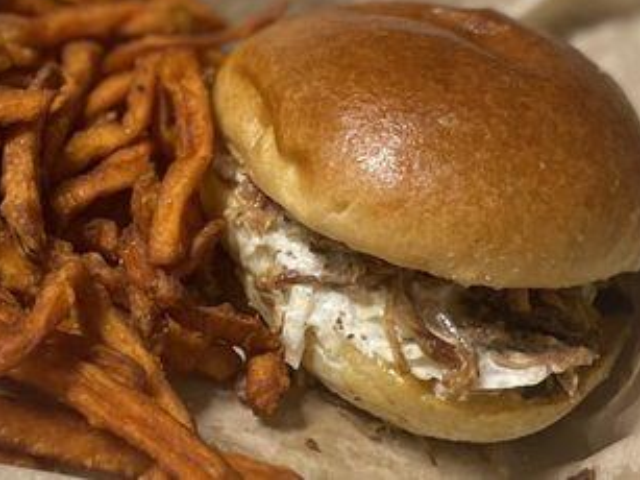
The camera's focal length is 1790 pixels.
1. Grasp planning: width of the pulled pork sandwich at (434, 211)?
11.2 centimeters
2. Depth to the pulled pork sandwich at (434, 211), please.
39.8 centimeters
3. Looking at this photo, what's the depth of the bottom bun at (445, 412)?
40.6 centimeters
